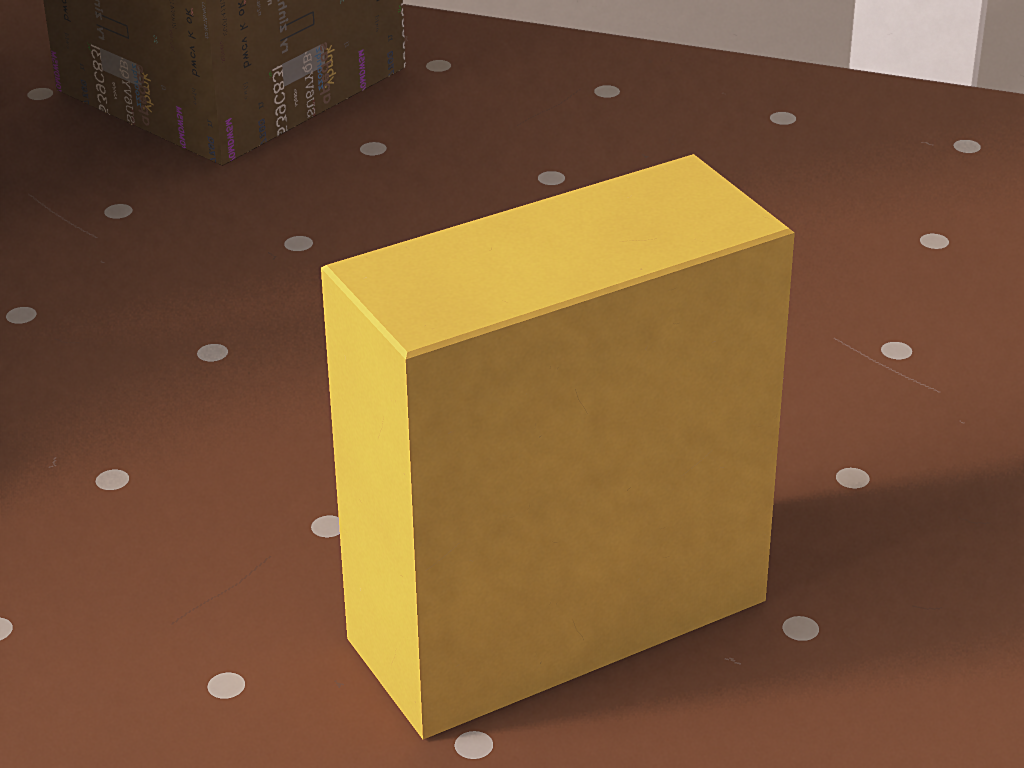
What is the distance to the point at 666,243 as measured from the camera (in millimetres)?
402

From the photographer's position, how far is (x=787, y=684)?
440 millimetres

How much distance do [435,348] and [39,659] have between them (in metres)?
0.127

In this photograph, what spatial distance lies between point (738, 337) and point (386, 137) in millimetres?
234

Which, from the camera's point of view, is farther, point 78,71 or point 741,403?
point 78,71

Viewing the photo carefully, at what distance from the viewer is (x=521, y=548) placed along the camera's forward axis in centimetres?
41.3

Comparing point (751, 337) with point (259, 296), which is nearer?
point (751, 337)

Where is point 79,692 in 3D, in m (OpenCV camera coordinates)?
(-0.087, 0.062, 0.440)

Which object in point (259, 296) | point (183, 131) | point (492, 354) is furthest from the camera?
point (183, 131)

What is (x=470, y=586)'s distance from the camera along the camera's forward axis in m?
0.411

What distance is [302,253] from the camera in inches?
22.59

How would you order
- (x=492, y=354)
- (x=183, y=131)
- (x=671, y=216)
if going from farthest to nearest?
(x=183, y=131), (x=671, y=216), (x=492, y=354)

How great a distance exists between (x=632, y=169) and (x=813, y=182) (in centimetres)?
5.0

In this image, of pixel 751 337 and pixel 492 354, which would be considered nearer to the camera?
pixel 492 354

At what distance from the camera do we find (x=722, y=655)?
447 millimetres

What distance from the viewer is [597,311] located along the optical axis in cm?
39.1

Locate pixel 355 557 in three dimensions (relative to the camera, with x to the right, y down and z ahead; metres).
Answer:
(-0.031, 0.034, 0.430)

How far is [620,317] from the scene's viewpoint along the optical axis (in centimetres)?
39.5

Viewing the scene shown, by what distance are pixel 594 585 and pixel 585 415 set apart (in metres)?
0.043

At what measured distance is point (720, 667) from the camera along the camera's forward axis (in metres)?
0.444

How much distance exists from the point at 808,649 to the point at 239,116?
0.812 ft

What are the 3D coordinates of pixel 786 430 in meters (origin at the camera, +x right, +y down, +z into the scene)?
(0.064, 0.011, 0.509)
